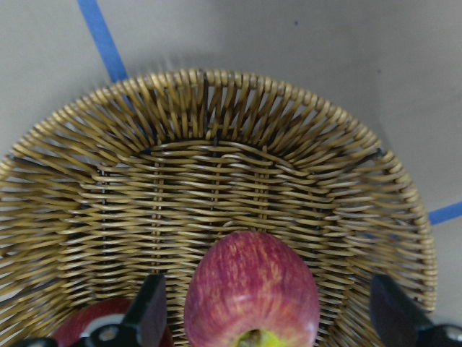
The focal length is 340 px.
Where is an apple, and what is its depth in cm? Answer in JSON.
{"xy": [253, 294], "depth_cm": 16.1}
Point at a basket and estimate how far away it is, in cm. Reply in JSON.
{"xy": [120, 188], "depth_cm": 19.8}
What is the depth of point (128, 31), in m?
0.180
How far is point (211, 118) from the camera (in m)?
0.183
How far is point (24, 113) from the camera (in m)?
0.190
